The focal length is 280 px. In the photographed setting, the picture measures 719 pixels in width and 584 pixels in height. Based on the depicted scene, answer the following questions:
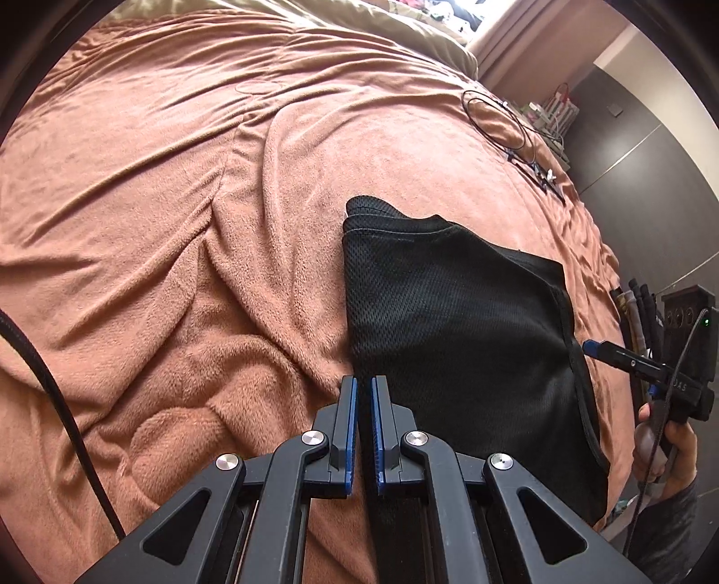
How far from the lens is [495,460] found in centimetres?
6.4

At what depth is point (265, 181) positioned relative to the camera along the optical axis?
5.57 inches

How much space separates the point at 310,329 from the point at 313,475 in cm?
6.3

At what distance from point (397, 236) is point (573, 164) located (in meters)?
1.534

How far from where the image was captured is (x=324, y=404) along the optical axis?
0.108 m

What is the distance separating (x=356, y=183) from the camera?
17.9 cm

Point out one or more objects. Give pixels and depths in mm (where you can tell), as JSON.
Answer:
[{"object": "brown blanket", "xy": [179, 225], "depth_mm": 118}, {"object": "black mesh garment", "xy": [450, 324]}, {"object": "olive duvet", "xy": [404, 27]}, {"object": "dark cabinet", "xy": [638, 188]}]

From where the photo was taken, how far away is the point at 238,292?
0.110m

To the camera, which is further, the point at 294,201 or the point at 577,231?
the point at 577,231

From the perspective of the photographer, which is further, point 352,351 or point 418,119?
point 418,119

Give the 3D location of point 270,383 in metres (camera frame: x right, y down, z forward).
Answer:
(-0.035, 0.029, 0.101)

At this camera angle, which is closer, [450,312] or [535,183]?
[450,312]

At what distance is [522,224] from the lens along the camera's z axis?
0.265m

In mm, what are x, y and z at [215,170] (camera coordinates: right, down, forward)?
(-92, -89, 140)

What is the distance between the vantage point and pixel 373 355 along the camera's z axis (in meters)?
0.116

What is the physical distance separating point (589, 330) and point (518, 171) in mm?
279

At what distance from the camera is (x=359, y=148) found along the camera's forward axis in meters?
0.202

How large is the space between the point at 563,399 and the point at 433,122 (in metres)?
0.351
